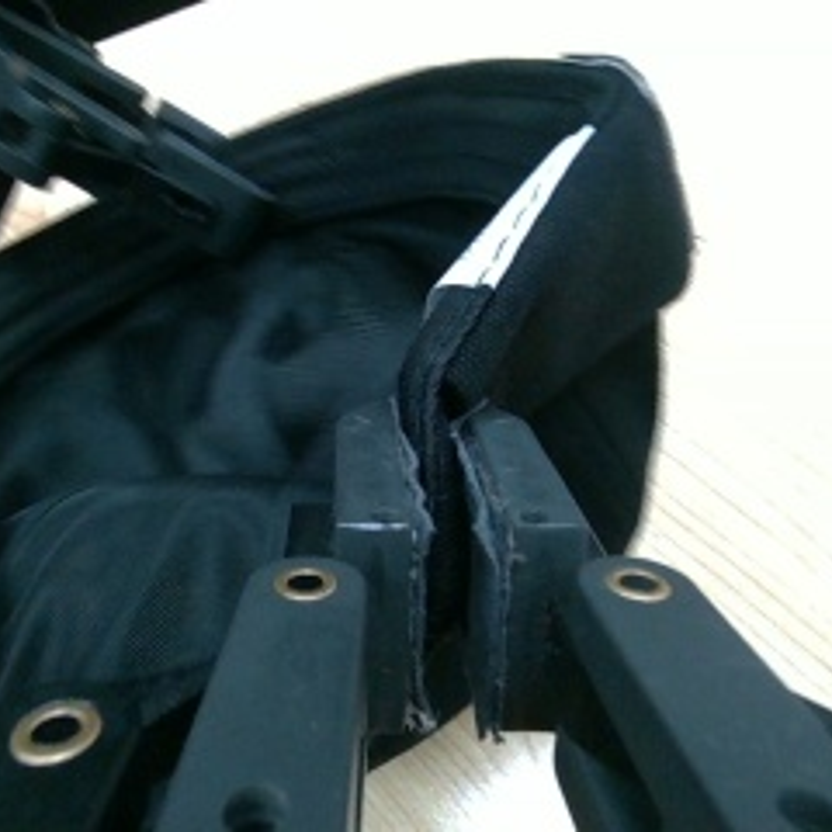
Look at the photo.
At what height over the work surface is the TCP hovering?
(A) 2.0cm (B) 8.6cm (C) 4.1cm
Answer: (B) 8.6cm
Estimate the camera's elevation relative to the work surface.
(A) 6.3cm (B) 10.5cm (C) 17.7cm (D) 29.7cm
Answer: (C) 17.7cm
